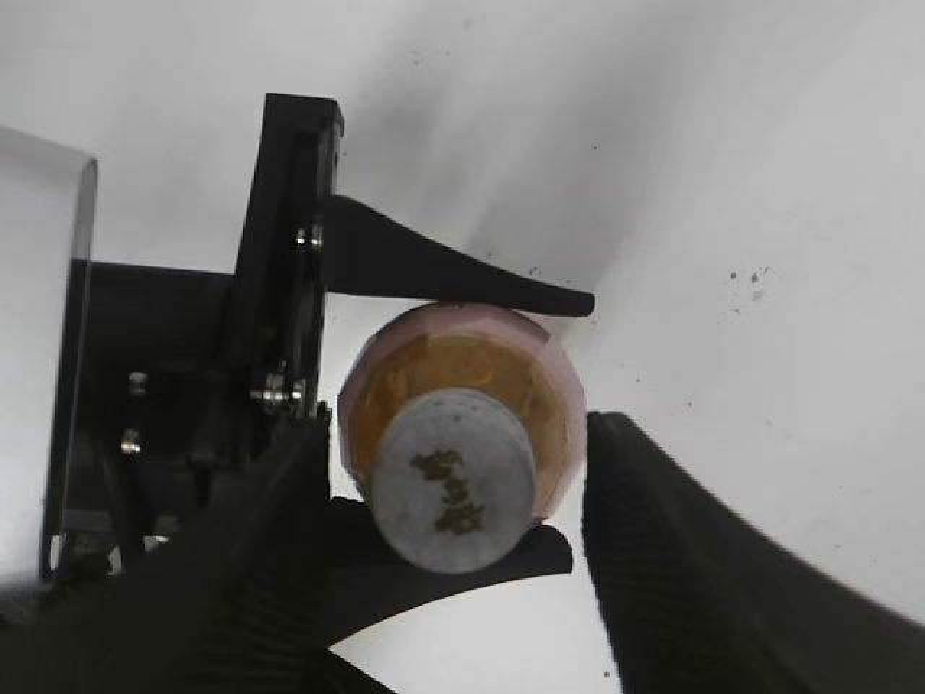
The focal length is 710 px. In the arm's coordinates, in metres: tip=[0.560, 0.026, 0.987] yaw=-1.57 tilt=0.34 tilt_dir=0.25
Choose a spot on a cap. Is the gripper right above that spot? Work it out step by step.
Cap: at (448, 498)
Spot straight below the gripper: (459, 469)
Gap right in the image ≈ -0.001 m
Gap up in the image ≈ -0.004 m
Image right, in the arm's axes = (cos(yaw), sin(yaw)) = (cos(-1.57), sin(-1.57)) = (0.001, -1.000)
Image up, in the arm's axes = (-sin(yaw), cos(yaw)) = (1.000, 0.001)
Move = gap right · image right + gap up · image up = -0.001 · (0.001, -1.000) + (-0.004) · (1.000, 0.001) = (-0.004, 0.001) m
Target = tip + move = (0.560, 0.026) + (-0.004, 0.001) = (0.556, 0.027) m
Distance to move = √((-0.004)² + 0.001²) = 0.004 m
Lined up (within 0.02 m)? 0.004 < 0.02, so yes
